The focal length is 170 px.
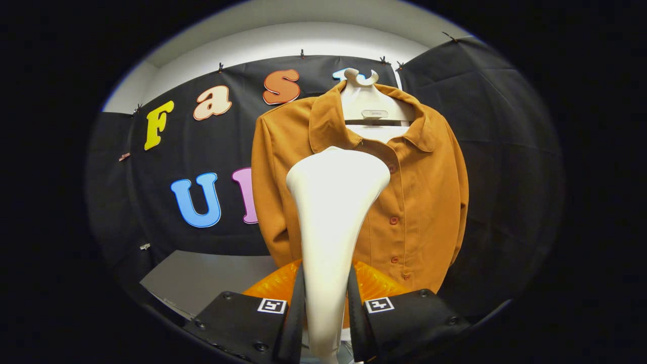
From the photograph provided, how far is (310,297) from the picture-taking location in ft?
0.32

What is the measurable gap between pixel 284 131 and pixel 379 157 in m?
0.16

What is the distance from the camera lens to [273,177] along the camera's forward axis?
0.822 feet

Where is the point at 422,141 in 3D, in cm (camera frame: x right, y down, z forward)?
(17.2, -9.8, 25.2)

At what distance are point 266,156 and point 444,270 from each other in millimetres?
478

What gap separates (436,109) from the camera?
2.205ft

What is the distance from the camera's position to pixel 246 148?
707mm

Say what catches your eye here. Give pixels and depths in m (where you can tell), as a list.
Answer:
- mustard-orange shirt (414, 202): 0.265 m
- pale hanger (365, 103)
- white garment steamer (331, 217): 0.114 m

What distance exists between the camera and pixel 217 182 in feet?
2.26

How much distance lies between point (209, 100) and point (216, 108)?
0.306 feet

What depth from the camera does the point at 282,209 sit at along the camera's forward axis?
0.838 feet

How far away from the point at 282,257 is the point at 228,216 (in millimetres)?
637

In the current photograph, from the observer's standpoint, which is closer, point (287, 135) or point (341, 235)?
point (341, 235)

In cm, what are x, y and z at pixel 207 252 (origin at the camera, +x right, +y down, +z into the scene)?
(-69.9, 42.5, 71.4)

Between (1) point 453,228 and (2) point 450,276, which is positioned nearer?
(1) point 453,228

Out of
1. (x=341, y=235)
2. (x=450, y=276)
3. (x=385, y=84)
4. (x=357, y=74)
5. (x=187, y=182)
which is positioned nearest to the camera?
(x=341, y=235)

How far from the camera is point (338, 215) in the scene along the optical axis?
4.49 inches

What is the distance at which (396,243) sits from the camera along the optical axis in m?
0.27
